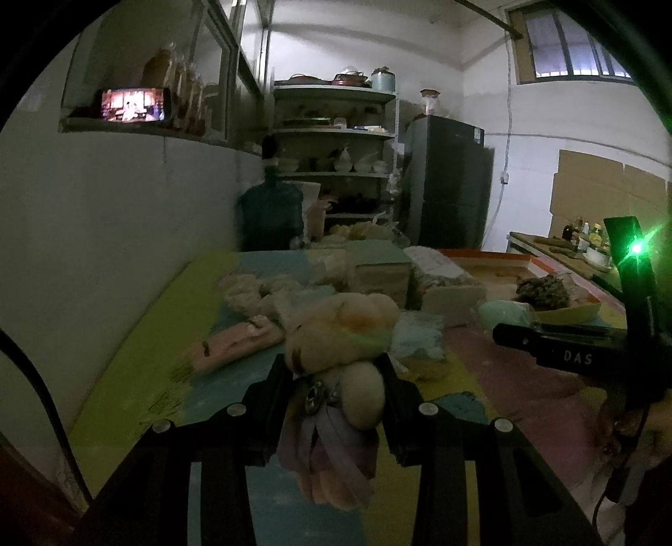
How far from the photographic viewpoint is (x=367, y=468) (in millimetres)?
79

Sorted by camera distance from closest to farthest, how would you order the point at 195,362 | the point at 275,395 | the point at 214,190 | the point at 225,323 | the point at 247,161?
the point at 275,395 < the point at 195,362 < the point at 225,323 < the point at 214,190 < the point at 247,161

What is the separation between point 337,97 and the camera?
67.97 inches

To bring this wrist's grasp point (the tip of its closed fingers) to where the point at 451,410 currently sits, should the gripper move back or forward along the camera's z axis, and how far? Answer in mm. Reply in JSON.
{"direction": "forward", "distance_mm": 49}

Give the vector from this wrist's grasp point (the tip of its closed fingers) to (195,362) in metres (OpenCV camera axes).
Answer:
(-0.122, 0.027, 0.068)

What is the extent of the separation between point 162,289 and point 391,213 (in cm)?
198.2

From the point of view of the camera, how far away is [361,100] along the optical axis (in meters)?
1.796

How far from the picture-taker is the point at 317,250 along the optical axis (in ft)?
1.676

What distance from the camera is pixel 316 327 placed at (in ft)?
0.349

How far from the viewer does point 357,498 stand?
0.073 meters

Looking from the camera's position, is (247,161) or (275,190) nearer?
(275,190)

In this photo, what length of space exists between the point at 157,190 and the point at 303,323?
0.409m

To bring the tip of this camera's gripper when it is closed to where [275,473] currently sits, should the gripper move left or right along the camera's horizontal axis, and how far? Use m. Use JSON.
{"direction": "left", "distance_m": 0.038}

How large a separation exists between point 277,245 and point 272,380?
996 millimetres

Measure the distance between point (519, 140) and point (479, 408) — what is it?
2.267m

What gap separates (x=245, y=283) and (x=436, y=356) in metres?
0.240

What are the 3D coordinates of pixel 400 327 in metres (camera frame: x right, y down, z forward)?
(0.063, 0.033, 0.236)

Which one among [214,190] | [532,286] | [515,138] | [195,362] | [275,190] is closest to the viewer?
[195,362]

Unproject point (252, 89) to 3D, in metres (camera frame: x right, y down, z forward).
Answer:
(-0.634, -1.567, 1.451)

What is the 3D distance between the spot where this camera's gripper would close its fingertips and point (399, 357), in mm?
94

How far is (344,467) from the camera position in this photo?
0.254 feet

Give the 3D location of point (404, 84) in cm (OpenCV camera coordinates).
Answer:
(67.4, -201.6, 181.3)

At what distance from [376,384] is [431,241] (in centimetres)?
213.9

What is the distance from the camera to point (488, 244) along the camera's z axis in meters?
2.053

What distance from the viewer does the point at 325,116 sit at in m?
1.870

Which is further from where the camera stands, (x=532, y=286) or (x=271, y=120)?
(x=271, y=120)

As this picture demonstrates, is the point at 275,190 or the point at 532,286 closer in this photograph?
the point at 532,286
